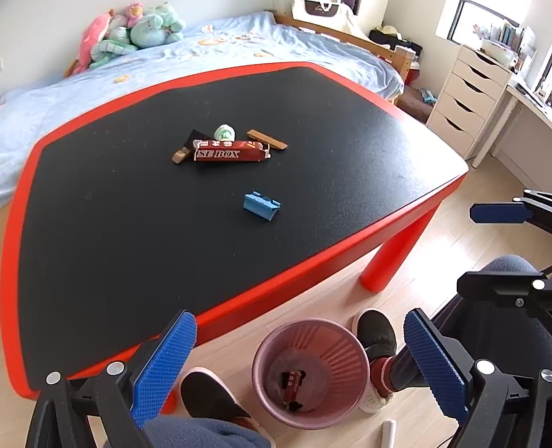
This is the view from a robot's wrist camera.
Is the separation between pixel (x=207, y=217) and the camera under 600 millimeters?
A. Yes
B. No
A
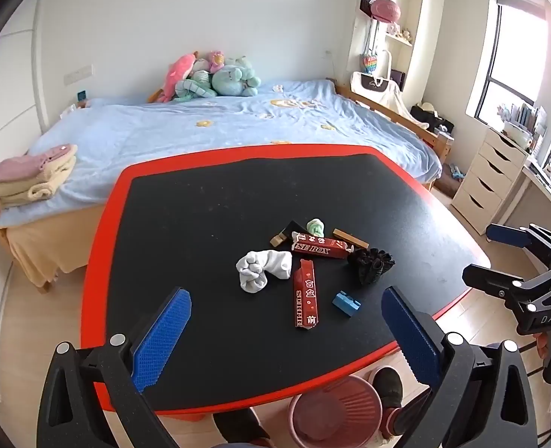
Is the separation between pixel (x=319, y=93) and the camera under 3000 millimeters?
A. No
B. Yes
B
